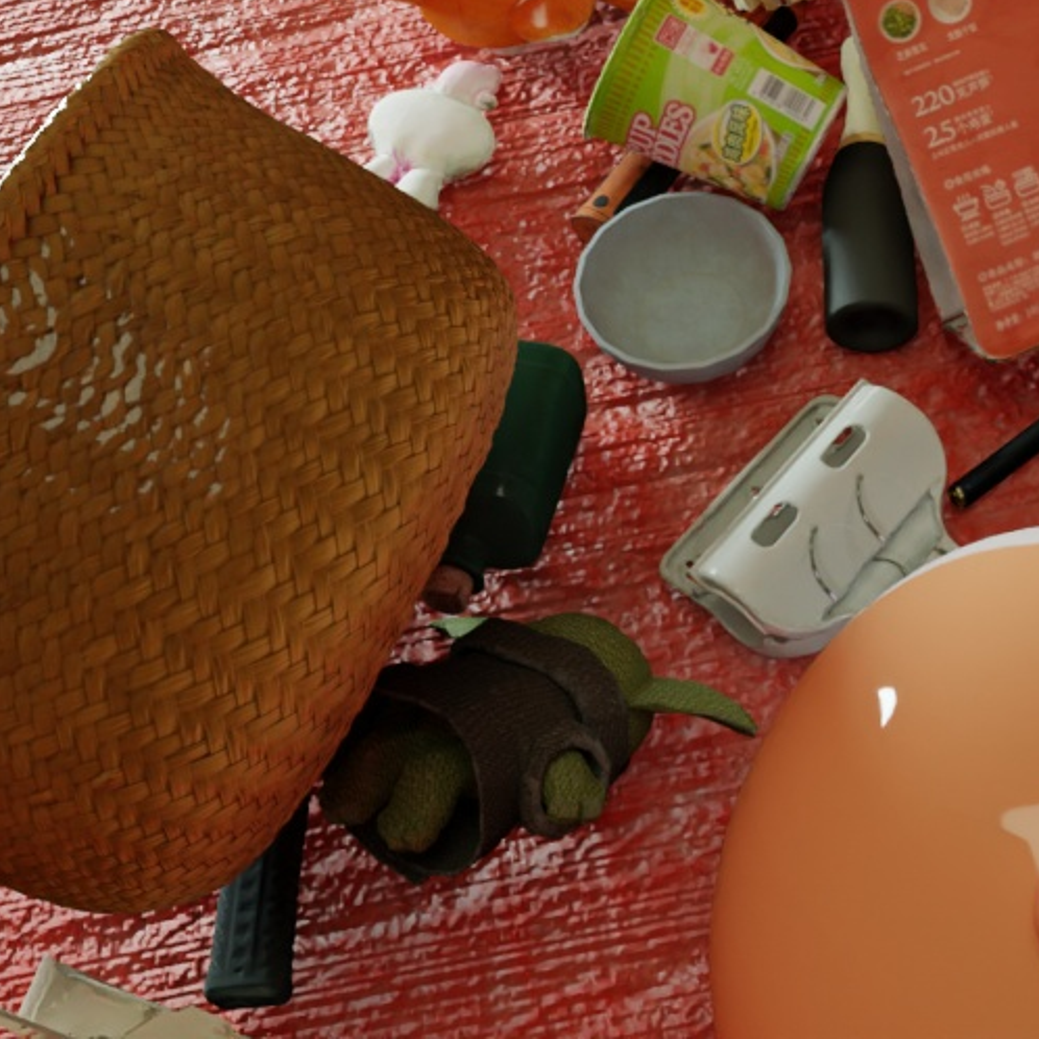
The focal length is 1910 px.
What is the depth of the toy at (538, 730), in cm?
78.0
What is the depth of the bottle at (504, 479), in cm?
87.4
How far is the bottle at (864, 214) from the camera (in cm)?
96.9
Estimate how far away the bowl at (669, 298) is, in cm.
94.3
